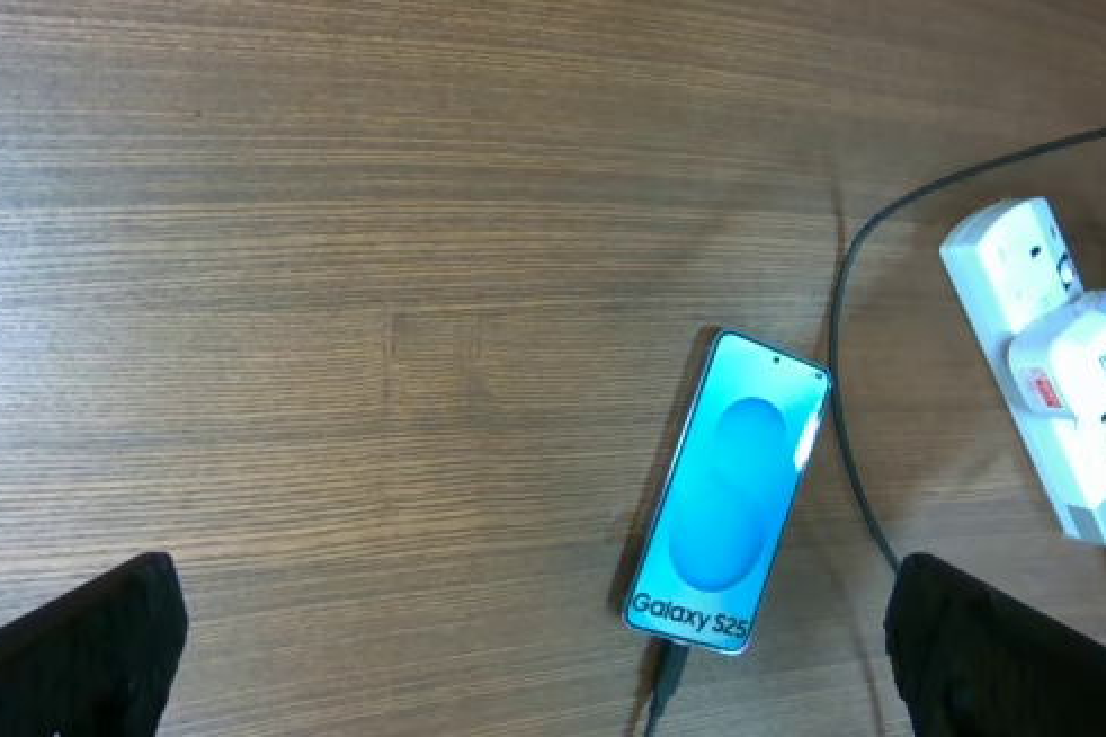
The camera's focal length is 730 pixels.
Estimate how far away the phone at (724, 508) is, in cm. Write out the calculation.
Actual size ≈ 14.5 cm
Opposite edges: (680, 641), (777, 350)
Size in pixels = √((777 - 680)² + (641 - 350)²) = 307 px
Distance from the camera = focal length × actual size / size in pixels = 730 × 14.5 / 307 = 34.5 cm
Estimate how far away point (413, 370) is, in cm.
30.7
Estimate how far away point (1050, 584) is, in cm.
43.3
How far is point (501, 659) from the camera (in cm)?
32.4
